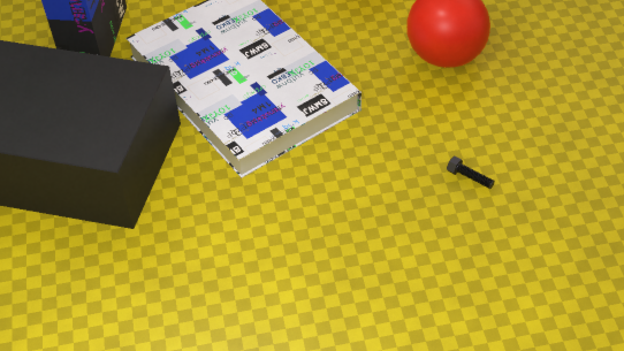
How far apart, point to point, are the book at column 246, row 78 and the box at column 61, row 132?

16.6 centimetres.

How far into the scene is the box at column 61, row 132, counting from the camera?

74.1 centimetres.

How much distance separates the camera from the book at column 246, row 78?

83.5 centimetres.

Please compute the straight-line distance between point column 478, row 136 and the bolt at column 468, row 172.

4.8 centimetres.

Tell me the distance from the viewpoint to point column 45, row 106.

75.9 centimetres.

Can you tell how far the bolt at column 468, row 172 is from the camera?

78.1 centimetres.

